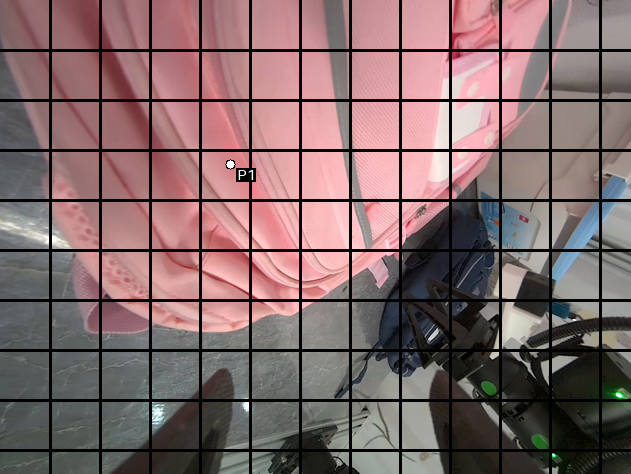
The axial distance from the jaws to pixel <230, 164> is 6.5 centimeters.
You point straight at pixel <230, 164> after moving 4.7 centimeters to the left and 5.9 centimeters up.
